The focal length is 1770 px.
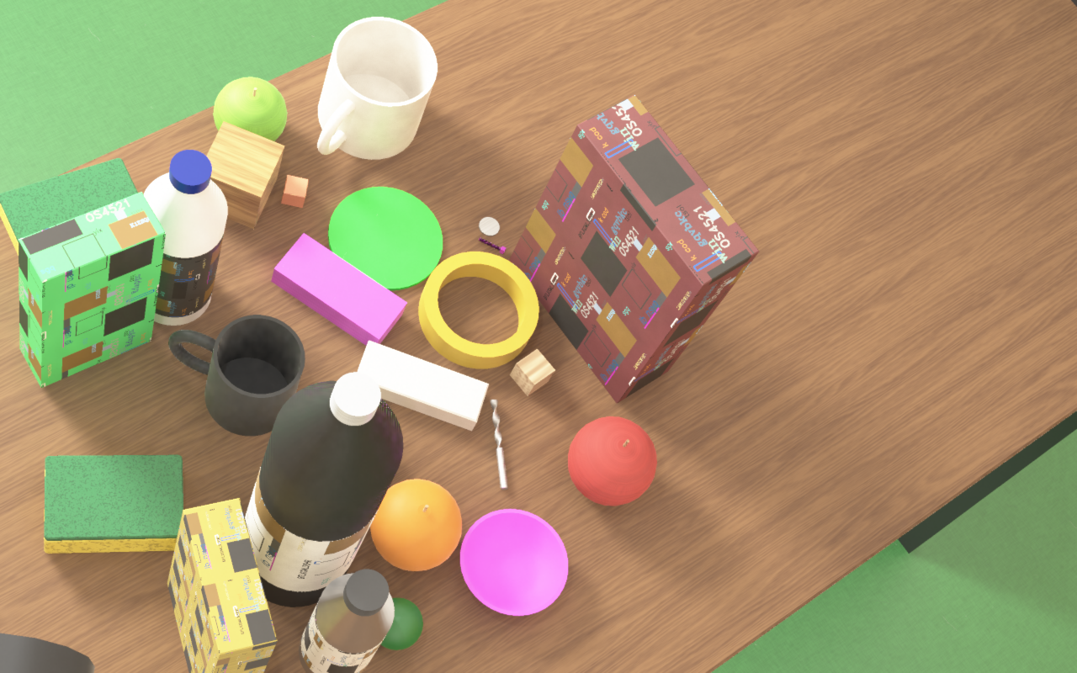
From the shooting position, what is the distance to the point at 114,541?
1325mm

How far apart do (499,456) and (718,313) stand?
0.257 metres

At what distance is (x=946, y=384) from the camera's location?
160.6 centimetres

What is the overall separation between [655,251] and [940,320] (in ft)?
1.327

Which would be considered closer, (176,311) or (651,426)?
(176,311)

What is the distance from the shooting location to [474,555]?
4.629ft

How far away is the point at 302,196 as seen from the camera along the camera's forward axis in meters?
1.501

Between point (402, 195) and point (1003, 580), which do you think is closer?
point (402, 195)

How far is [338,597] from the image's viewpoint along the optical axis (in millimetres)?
1241

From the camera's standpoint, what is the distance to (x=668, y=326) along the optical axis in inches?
54.50

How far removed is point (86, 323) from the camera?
4.364 feet

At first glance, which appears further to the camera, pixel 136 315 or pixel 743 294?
pixel 743 294

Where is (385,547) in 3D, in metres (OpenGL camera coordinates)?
(-0.117, -0.162, -1.360)

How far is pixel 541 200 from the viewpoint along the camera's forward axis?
4.759 feet

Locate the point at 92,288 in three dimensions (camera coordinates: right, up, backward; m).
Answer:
(-0.323, 0.034, -1.284)

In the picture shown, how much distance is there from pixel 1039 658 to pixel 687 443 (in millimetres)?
1243

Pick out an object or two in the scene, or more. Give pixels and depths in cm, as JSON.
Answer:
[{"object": "ball", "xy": [404, 625], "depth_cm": 134.1}]

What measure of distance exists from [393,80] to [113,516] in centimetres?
48.8
